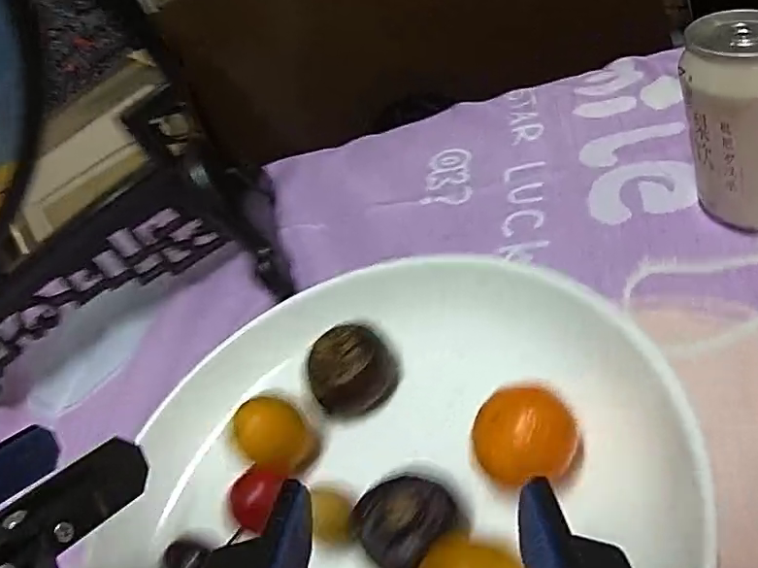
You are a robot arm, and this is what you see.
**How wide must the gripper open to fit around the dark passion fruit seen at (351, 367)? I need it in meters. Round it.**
about 0.04 m

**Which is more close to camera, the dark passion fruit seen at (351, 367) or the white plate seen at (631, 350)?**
the white plate

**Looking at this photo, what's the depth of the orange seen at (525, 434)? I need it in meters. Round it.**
about 0.19 m

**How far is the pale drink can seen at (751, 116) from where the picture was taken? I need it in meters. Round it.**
about 0.20 m

